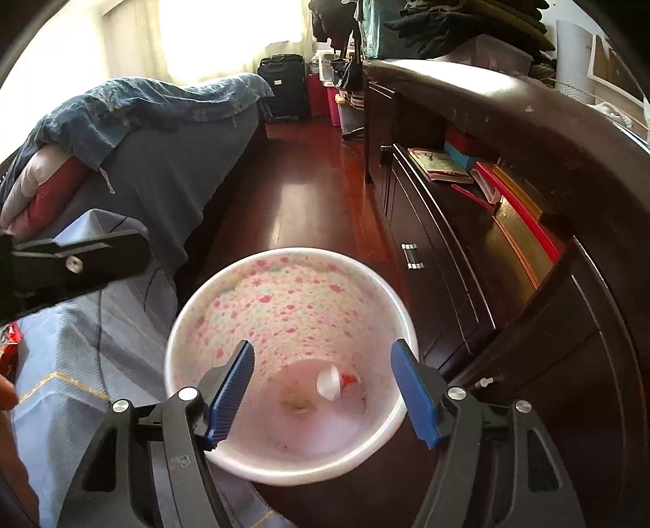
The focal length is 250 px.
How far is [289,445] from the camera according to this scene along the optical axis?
0.988 ft

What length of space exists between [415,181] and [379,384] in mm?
432

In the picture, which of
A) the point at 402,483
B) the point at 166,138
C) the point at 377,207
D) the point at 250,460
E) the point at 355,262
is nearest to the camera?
the point at 250,460

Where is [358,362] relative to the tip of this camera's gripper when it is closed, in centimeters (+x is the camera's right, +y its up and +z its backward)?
(5.4, -8.6, -22.1)

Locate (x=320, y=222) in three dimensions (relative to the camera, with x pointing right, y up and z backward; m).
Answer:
(-0.003, 0.232, -0.991)

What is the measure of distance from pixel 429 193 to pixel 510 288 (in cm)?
24.8

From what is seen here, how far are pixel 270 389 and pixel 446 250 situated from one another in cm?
36.5

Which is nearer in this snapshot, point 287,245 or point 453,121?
point 453,121

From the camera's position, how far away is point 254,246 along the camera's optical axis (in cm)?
92.0

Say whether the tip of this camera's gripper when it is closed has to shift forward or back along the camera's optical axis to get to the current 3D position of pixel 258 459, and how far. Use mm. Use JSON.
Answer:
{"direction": "forward", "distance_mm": 35}

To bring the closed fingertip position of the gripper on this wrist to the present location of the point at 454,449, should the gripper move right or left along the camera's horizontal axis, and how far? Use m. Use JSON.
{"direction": "right", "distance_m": 0.034}

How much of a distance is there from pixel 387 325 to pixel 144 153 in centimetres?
67.9

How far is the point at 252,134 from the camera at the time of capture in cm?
132.0

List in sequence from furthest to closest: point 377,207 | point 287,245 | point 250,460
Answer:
point 377,207 > point 287,245 > point 250,460

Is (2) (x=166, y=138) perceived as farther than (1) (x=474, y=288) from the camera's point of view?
Yes

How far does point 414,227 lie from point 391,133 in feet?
1.03

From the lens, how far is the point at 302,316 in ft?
1.10

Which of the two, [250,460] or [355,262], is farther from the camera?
[355,262]

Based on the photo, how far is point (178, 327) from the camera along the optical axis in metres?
0.20

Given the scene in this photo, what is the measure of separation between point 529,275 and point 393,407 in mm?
327

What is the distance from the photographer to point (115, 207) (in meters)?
0.38

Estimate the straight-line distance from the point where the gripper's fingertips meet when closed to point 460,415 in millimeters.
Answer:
82

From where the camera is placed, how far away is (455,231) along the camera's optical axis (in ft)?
1.20

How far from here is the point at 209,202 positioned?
0.92m

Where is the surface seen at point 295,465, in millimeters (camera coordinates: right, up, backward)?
(-19, -142, -150)

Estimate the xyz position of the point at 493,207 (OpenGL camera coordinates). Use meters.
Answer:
(0.352, 0.147, -0.404)

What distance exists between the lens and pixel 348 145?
1549 millimetres
